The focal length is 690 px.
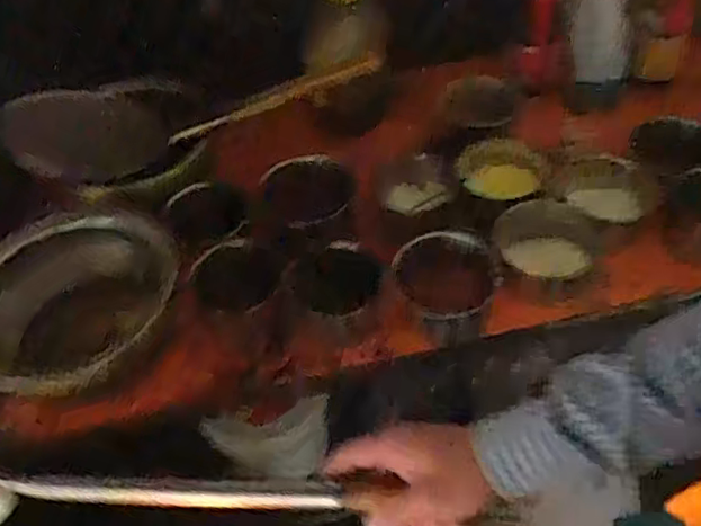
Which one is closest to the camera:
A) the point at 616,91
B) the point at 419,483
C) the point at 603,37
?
the point at 419,483

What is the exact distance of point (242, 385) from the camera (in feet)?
3.44

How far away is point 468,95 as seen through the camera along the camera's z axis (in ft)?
4.27

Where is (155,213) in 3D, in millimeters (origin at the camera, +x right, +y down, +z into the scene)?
(-314, -82, 1133)

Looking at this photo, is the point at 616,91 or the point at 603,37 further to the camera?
the point at 616,91

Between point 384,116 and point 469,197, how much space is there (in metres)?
0.34

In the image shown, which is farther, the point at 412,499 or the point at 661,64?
the point at 661,64

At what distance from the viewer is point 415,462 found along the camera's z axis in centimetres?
56.4

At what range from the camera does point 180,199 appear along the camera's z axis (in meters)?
1.13

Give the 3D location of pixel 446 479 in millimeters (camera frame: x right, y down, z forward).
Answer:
(75, 167, 551)

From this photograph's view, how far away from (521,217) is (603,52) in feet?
1.38

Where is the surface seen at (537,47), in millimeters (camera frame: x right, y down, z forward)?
(354, -407, 1277)

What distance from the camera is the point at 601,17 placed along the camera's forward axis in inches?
45.19

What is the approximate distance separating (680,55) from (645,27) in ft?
0.36

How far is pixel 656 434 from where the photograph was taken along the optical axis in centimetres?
51.2

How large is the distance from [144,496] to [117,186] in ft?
1.98

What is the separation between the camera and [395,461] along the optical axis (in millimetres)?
571

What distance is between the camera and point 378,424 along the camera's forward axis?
4.470 ft

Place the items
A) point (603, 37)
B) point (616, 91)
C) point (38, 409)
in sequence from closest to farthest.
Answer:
point (38, 409) < point (603, 37) < point (616, 91)

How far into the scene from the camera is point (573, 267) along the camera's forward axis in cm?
103.9

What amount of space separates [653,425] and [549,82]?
1.02m

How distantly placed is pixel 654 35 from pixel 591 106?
0.21m

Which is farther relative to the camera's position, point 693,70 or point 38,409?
point 693,70
